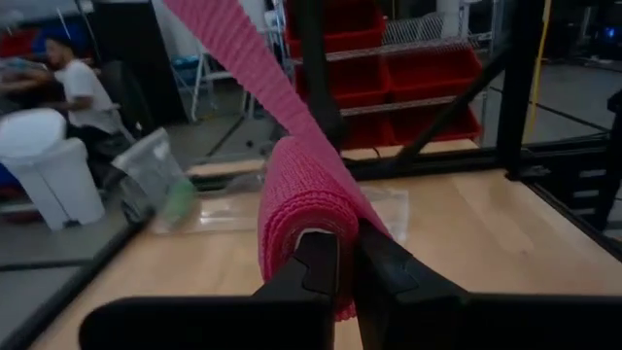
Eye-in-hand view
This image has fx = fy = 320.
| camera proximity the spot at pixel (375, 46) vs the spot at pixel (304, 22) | The spot at pixel (304, 22) |
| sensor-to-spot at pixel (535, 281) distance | 37.0 cm |
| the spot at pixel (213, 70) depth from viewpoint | 466.2 cm |
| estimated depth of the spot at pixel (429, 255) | 43.5 cm |
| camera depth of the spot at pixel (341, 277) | 9.3 cm |
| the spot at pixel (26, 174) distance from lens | 202.8 cm |
